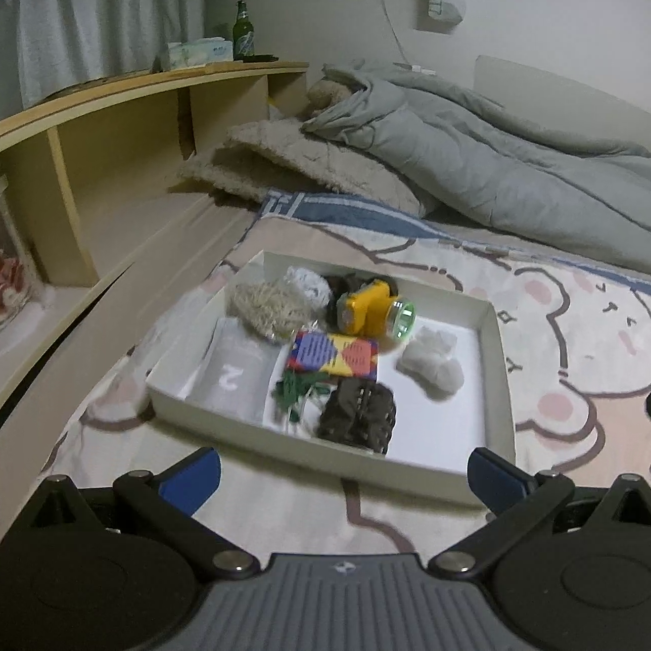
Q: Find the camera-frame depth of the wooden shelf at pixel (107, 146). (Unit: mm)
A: ~623 millimeters
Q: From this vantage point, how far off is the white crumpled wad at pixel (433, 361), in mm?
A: ~381 millimeters
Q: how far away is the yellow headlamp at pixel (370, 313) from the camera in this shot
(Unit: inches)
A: ~16.5 inches
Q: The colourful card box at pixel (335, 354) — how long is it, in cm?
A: ~8.8 centimeters
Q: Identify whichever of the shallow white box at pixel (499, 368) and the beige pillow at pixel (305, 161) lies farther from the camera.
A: the beige pillow
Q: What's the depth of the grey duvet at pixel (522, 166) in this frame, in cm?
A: ~71.1 centimeters
